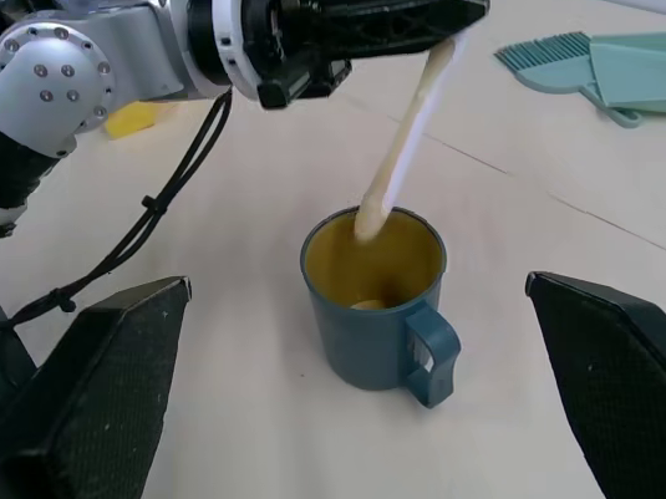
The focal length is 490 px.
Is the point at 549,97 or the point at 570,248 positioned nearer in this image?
the point at 570,248

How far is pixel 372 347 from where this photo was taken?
0.909ft

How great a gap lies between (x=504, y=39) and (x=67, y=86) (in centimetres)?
56.1

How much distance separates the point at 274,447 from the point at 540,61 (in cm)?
51.4

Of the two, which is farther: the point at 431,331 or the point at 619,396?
the point at 431,331

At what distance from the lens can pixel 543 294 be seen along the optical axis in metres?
0.097

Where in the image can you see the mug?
(379,304)

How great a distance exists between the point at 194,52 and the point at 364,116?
1.070 feet

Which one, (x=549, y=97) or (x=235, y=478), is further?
(x=549, y=97)

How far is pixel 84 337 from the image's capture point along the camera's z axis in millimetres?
70

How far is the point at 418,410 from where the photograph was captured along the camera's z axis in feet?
1.007

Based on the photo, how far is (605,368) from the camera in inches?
2.98

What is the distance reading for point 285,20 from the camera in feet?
0.744

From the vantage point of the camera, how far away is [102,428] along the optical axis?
0.064m

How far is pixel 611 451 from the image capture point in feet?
0.241

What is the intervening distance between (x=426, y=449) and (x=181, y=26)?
0.869 ft

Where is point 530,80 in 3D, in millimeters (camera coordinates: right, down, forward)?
(221, -190, 544)

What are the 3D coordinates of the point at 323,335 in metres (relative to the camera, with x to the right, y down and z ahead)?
(-0.006, 0.053, 0.301)

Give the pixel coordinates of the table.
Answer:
(497, 340)
